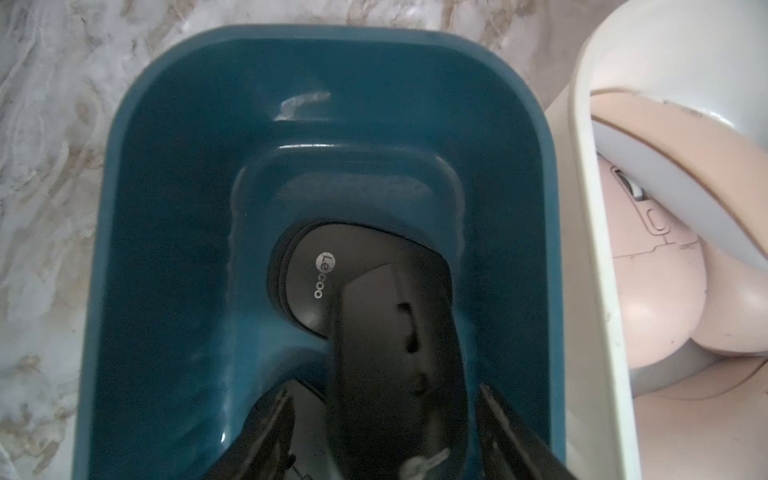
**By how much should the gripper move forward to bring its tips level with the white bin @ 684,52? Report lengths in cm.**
Close to 8.2 centimetres.

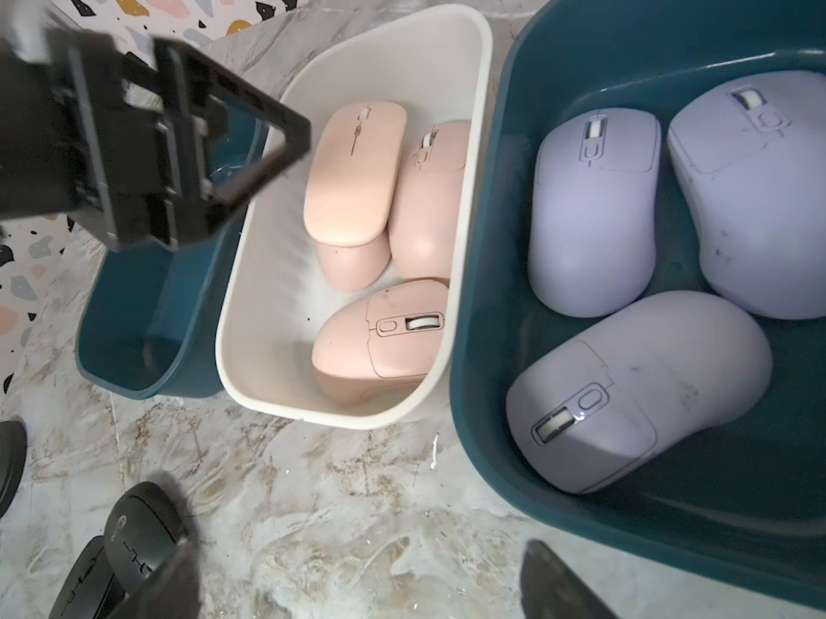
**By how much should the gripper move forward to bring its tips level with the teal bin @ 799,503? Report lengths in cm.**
Close to 5.4 centimetres.

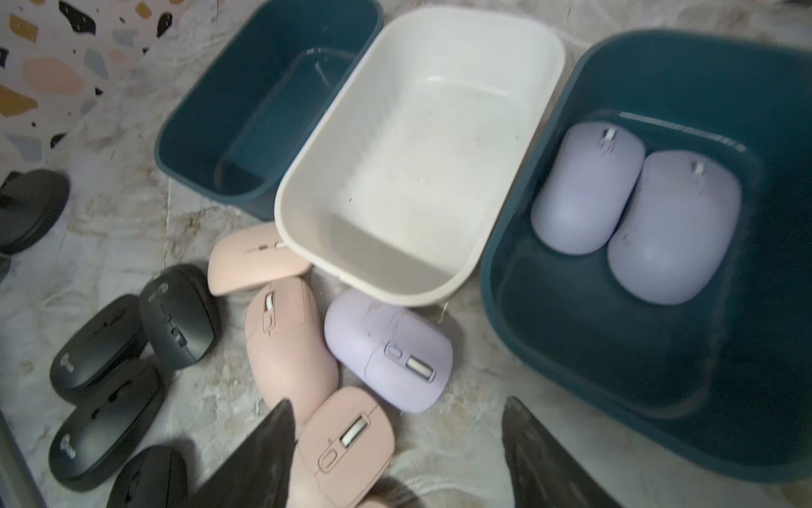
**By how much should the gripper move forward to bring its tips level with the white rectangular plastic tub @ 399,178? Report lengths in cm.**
Close to 21.4 centimetres.

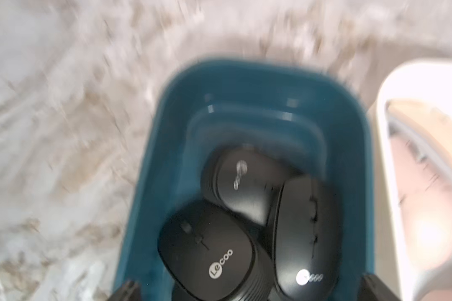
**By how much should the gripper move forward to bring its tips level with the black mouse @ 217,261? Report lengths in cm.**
Close to 7.2 centimetres.

